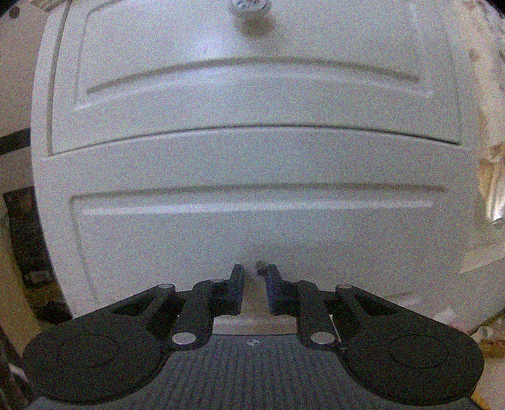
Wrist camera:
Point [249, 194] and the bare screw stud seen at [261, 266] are 5.4 cm apart.
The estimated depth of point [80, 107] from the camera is 15.9 cm.
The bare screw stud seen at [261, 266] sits 17.1 cm from the camera.
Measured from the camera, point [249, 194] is 16.4 cm away.
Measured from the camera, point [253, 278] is 17.8 cm away.
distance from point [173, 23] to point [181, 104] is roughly 7.9 cm
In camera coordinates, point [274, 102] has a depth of 15.8 cm.
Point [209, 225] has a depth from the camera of 17.0 cm.
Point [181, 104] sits 16.0 cm from the camera.
